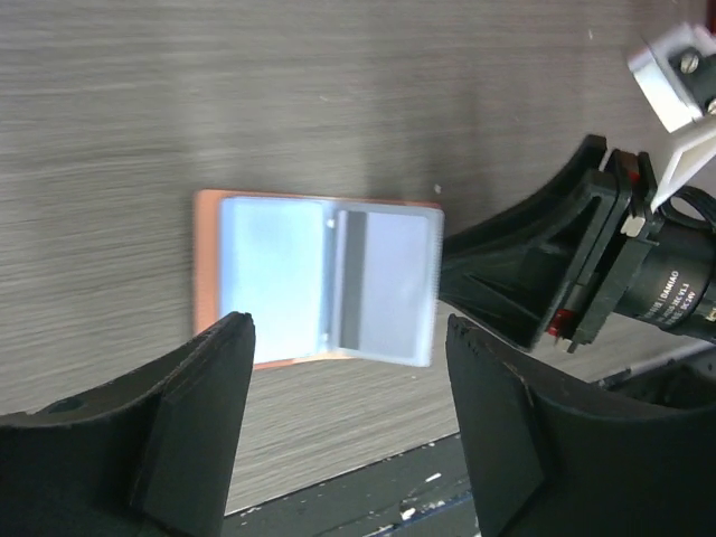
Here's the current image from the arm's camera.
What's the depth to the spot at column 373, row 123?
The distance from the camera to the spot at column 373, row 123 is 27.4cm.
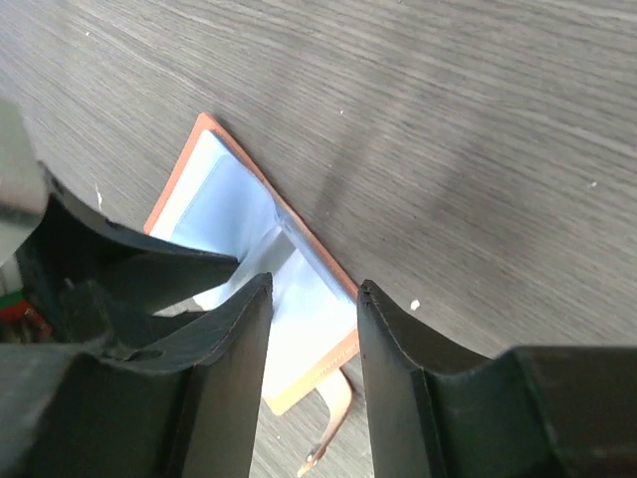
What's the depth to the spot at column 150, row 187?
The distance from the camera to the spot at column 150, row 187 is 27.9cm.
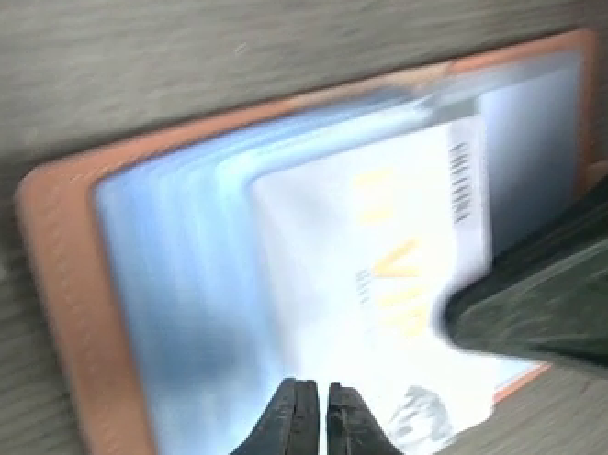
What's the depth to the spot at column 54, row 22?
The distance from the camera to the spot at column 54, row 22 is 12.3cm.
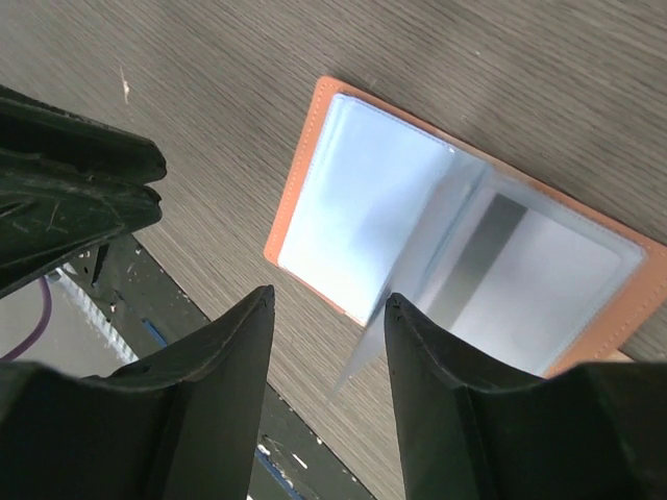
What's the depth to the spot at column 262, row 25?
The distance from the camera to the spot at column 262, row 25 is 20.0cm.
